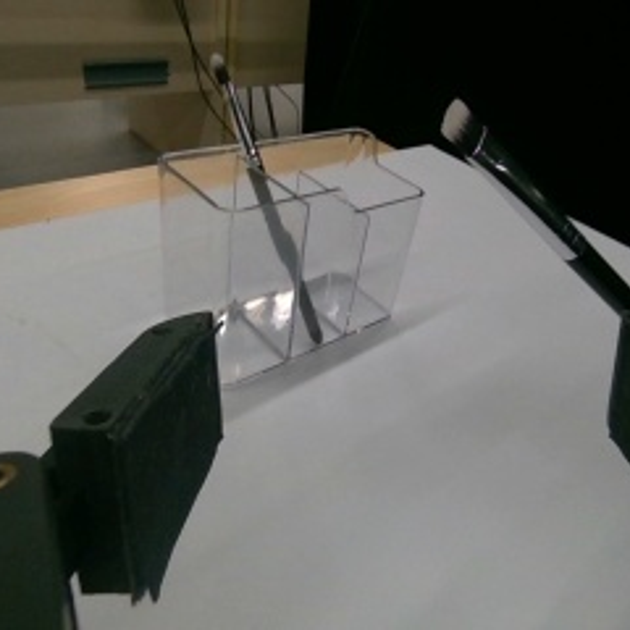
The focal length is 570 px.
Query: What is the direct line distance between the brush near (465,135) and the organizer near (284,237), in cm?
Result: Approx. 15 cm
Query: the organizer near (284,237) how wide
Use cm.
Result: Approx. 13 cm
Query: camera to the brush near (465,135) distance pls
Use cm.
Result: Approx. 12 cm
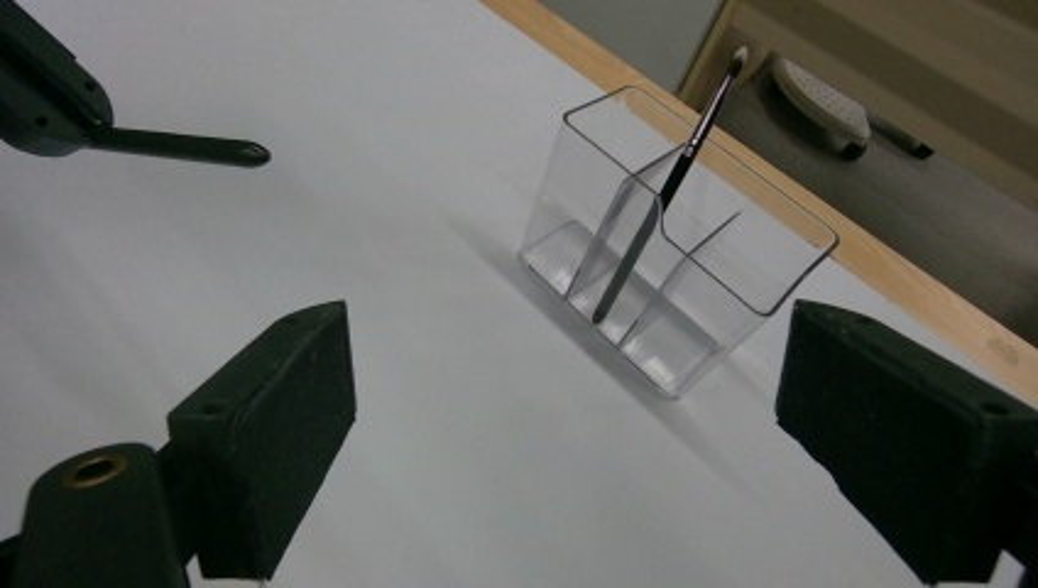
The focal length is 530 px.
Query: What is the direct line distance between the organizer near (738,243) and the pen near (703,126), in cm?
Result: Approx. 6 cm
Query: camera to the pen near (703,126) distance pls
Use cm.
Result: Approx. 26 cm
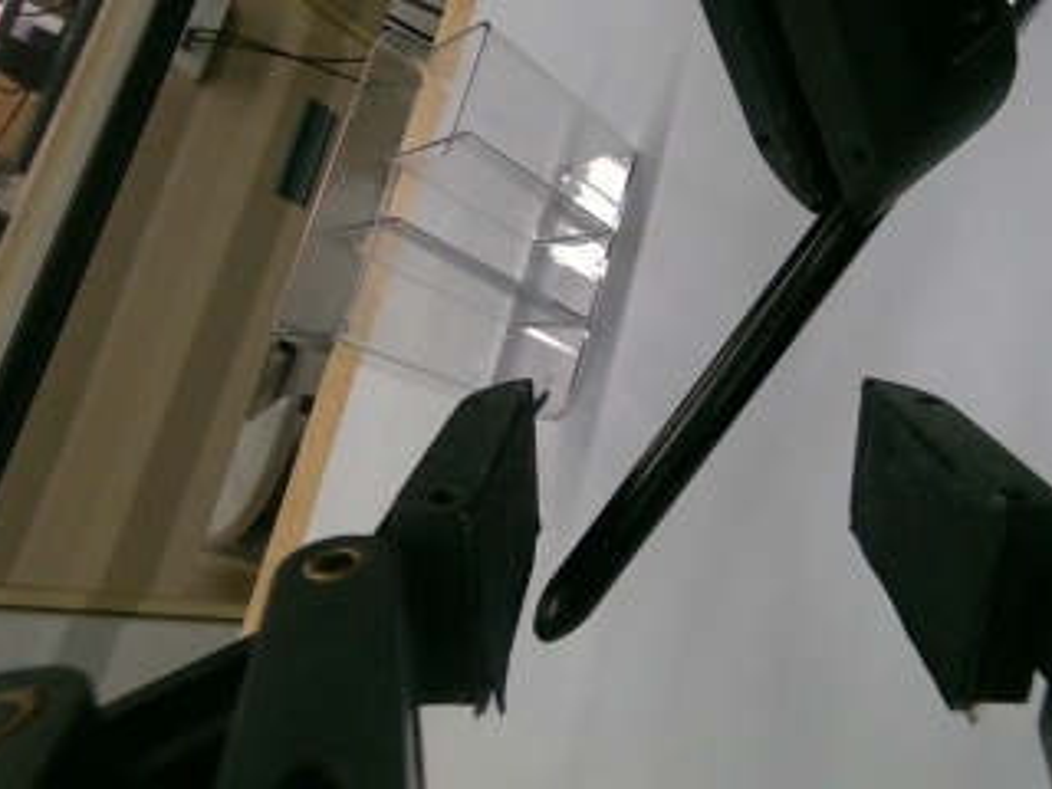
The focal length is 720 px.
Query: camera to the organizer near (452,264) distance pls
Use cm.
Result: Approx. 25 cm
